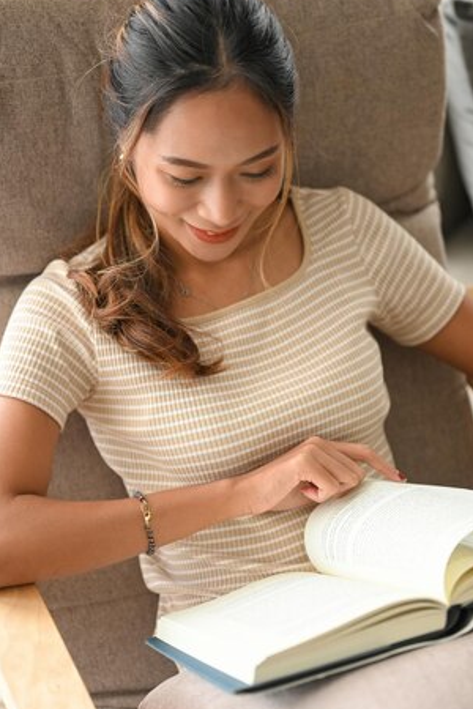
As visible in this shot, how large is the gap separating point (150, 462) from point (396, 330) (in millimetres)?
346

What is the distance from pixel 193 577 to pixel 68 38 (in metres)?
0.61

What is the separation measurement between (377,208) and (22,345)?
46 cm

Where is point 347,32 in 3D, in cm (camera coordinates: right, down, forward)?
(13, -38, 164)

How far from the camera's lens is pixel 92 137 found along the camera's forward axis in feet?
5.11

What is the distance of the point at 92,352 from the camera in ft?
4.75

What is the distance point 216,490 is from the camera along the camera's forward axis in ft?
4.63

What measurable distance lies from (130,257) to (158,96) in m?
0.21

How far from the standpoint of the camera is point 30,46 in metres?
1.52

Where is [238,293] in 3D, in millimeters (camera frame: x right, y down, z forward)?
(3, -66, 1518)

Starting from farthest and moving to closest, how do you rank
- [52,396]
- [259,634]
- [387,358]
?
[387,358], [52,396], [259,634]

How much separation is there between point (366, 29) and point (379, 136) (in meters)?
0.13

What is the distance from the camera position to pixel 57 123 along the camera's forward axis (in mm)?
1544

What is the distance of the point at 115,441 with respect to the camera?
59.0 inches

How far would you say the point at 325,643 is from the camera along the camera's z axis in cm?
117

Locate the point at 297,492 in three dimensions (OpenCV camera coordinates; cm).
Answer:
(6, 14, 143)

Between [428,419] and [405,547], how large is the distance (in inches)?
20.7

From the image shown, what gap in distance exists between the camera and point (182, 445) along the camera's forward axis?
1.45 metres

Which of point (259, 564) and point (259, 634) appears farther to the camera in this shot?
point (259, 564)

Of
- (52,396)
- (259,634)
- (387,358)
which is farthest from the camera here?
(387,358)

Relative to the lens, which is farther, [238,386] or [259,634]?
[238,386]

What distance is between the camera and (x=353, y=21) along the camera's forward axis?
1.64 metres

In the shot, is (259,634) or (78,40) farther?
(78,40)
